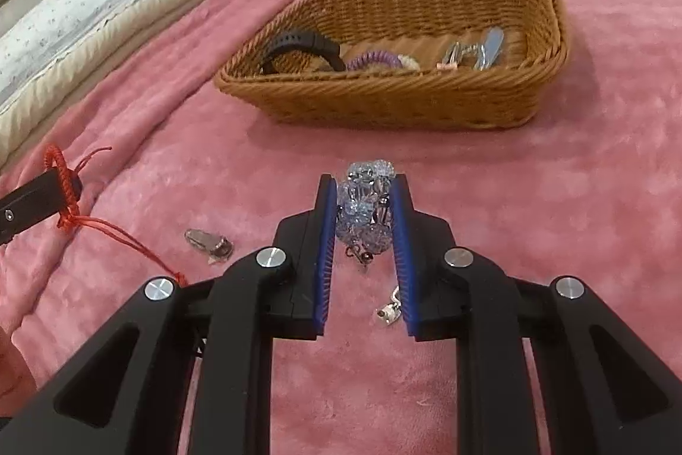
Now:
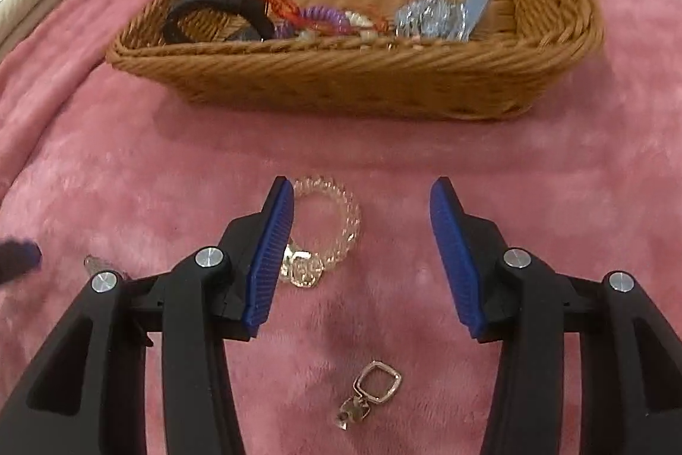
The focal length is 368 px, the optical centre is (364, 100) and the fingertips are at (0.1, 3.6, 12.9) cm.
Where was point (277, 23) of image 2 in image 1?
[347, 63]
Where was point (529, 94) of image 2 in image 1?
[519, 104]
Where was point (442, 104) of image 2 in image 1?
[464, 116]
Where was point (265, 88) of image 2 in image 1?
[339, 110]
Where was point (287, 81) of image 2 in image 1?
[356, 102]
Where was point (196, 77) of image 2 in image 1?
[289, 99]
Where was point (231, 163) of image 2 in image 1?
[313, 163]
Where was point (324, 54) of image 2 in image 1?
[382, 80]
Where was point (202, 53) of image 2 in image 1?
[297, 80]
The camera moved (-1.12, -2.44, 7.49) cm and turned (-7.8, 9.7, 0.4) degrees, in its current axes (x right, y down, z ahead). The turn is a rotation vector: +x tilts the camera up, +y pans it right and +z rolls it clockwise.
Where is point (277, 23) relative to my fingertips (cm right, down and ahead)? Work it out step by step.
Match in image 1: (347, 63)
Lens distortion: too large to triangulate
Estimated depth: about 22.1 cm
Right of the camera: about -5.4 cm
Down from the camera: about -4.8 cm
Offset = (right, down, depth) - fingertips = (-5.4, -4.8, 22.1) - (0.1, 3.6, 12.9) = (-5.5, -8.4, 9.2) cm
Between the fingers? no
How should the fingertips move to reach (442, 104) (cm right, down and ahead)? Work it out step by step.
Match in image 1: (464, 116)
Lens distortion: small
With the camera's turn undone = (464, 116) rotated by (7.8, -9.7, -0.4) degrees = (400, 65)
Disparity in x = 400 - 442 = -42 px
Pixels from centre = 400 - 364 = 36 px
Depth = (focal length * move right - pixels from centre * move ahead) / disparity = (368 * (-1.12) - 36 * 7.49) / (-42) = (-412.16 - 269.64) / (-42) = -681.8 / (-42) = 16.2 cm
Right of the camera = (x - centre x) * depth / focal length = (442 - 364) * 16.2 / 368 = 3.4 cm
Down from the camera = (y - centre y) * depth / focal length = (104 - 100) * 16.2 / 368 = 0.2 cm
Offset = (right, down, depth) - fingertips = (3.4, 0.2, 16.2) - (0.1, 3.6, 12.9) = (3.3, -3.4, 3.3) cm
Between the fingers? no
